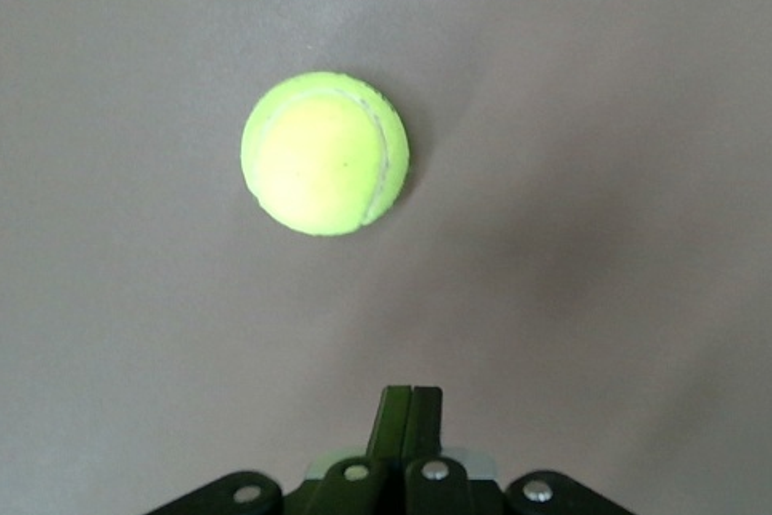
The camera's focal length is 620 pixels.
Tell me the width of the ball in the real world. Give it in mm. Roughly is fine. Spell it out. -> sixty-five millimetres
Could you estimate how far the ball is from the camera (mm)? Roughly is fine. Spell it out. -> two hundred twenty-eight millimetres
